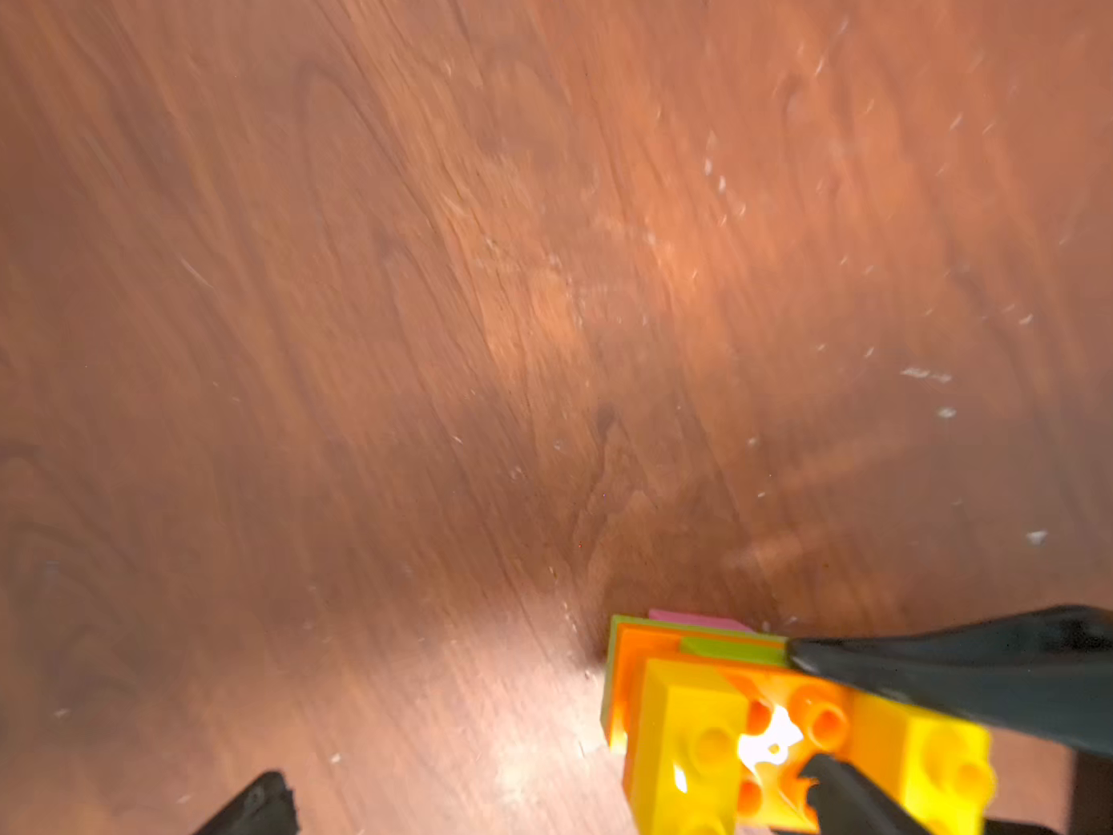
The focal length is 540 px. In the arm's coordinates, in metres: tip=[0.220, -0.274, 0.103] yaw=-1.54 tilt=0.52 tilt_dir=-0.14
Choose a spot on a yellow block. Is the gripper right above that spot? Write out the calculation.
Yellow block: at (695, 733)
Spot straight below the gripper: (535, 649)
Gap right in the picture ≈ 0.028 m
Gap up in the picture ≈ 0.001 m
Picture right, in the arm's axes = (cos(yaw), sin(yaw)) = (cos(-1.54), sin(-1.54)) = (0.031, -1.000)
Picture up, in the arm's axes = (-sin(yaw), cos(yaw)) = (1.000, 0.031)
Move = gap right * picture right + gap up * picture up = 0.028 * (0.031, -1.000) + 0.001 * (1.000, 0.031) = (0.002, -0.028) m
Target = tip + move = (0.220, -0.274) + (0.002, -0.028) = (0.222, -0.302) m
Length of the move = sqrt(0.002^2 + (-0.028)^2) = 0.028 m
Lined up (within 0.02 m)? 0.028 >= 0.02, so no
